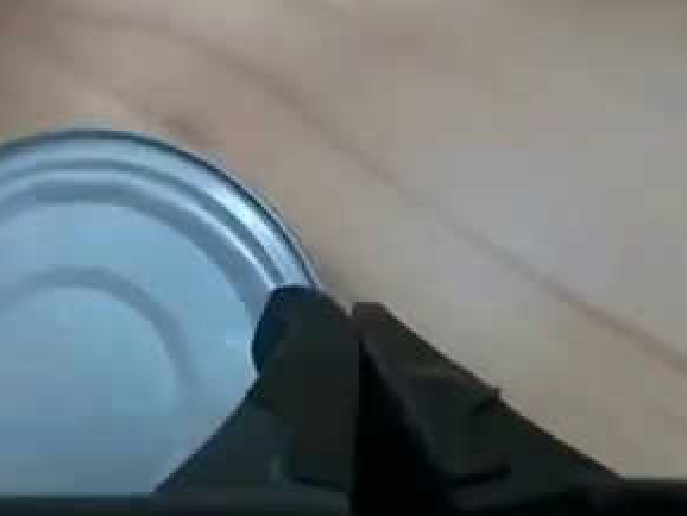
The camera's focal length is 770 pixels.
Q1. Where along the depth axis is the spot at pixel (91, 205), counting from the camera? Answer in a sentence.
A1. Seen from the camera, the spot at pixel (91, 205) lies at a depth of 132 millimeters.

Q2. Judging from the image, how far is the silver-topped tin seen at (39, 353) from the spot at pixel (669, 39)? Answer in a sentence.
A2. The distance from the silver-topped tin seen at (39, 353) to the spot at pixel (669, 39) is 122 millimeters.

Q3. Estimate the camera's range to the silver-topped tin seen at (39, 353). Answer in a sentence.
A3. In this image, the depth of the silver-topped tin seen at (39, 353) is roughly 135 millimeters.

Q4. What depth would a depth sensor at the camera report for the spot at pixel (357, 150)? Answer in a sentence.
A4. From the viewpoint of this photo, the spot at pixel (357, 150) is 143 millimeters away.

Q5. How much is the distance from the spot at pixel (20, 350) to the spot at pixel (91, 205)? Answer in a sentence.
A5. The spot at pixel (20, 350) and the spot at pixel (91, 205) are 29 millimeters apart.

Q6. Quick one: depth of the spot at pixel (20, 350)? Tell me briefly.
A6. The spot at pixel (20, 350) sits 136 millimeters from the camera.

